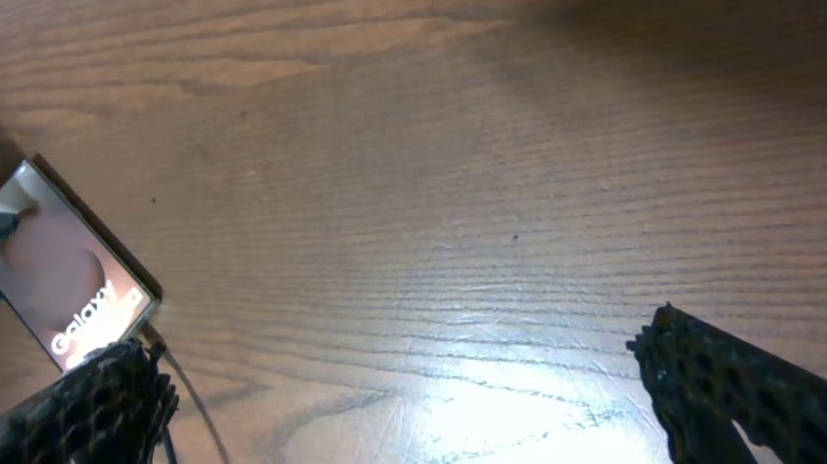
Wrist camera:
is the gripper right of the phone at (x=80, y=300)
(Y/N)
Y
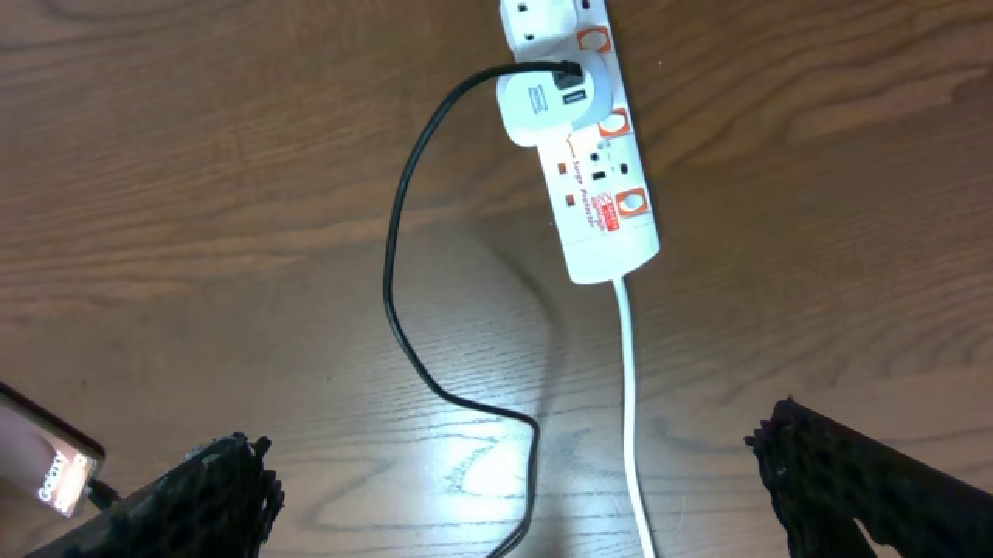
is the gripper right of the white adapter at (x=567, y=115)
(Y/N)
N
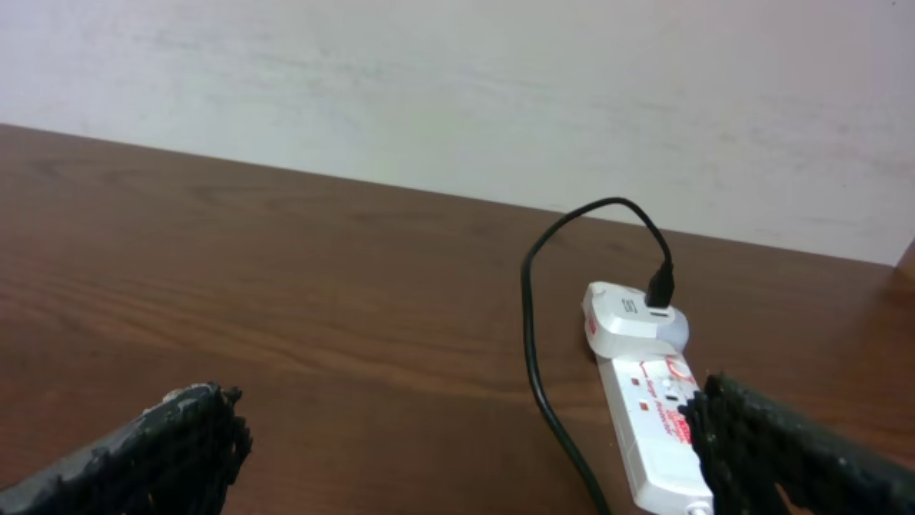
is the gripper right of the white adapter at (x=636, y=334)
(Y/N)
N
